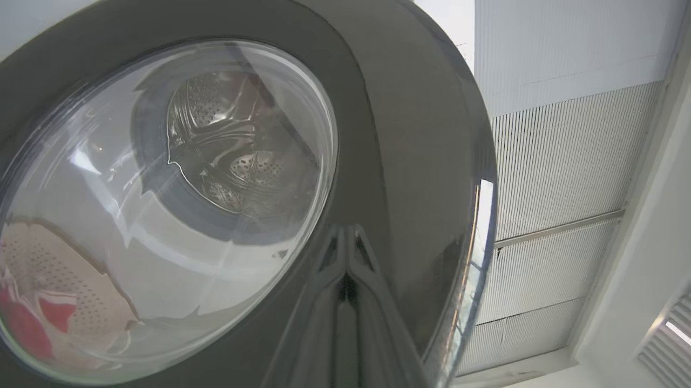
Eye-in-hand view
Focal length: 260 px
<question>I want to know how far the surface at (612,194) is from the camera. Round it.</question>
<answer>6 feet</answer>
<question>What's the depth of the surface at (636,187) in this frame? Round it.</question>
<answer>5 feet</answer>
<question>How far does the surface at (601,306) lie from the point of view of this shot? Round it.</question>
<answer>7 feet</answer>
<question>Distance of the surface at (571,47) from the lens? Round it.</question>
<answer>4 feet</answer>
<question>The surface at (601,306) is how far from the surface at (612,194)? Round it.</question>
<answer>4 feet</answer>
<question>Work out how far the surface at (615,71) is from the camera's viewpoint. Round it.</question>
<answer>4 feet</answer>
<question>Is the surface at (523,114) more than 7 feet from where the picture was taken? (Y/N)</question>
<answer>N</answer>
